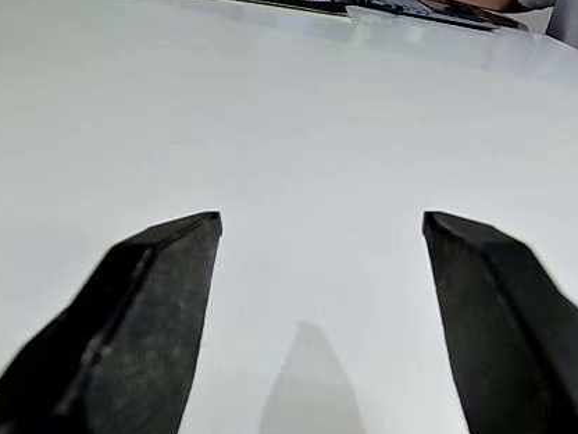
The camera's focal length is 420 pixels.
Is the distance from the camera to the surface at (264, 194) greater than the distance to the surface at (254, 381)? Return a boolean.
true

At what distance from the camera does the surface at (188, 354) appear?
around 91 mm

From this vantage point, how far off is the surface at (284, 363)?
around 114 mm

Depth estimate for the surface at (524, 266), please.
around 64 mm

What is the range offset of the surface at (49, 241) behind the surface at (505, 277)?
around 78 mm

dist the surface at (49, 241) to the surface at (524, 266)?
around 134 mm

